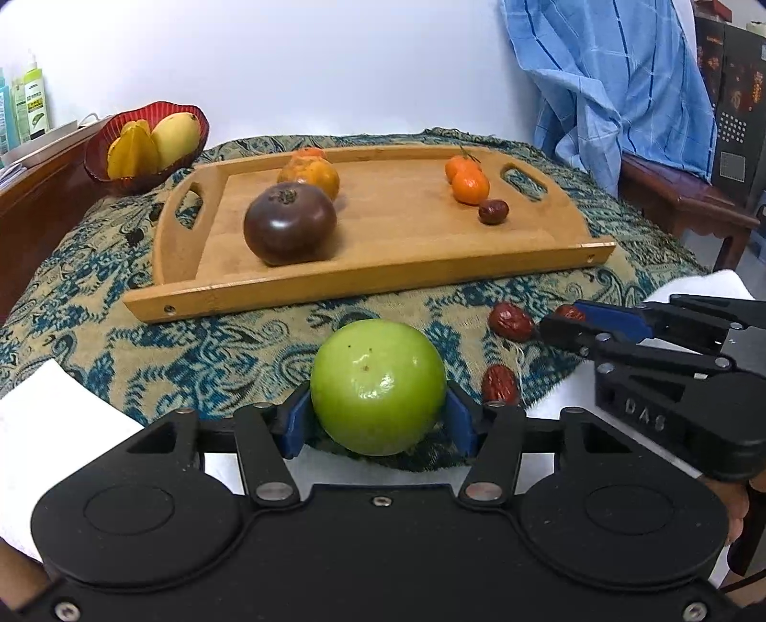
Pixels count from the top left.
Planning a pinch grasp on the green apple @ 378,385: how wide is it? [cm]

5.1

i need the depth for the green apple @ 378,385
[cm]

12.0

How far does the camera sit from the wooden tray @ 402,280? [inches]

9.1

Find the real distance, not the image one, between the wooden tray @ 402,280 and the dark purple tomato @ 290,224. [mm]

81

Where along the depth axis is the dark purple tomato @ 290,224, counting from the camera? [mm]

217

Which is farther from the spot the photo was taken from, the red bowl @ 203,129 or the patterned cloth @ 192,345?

red bowl

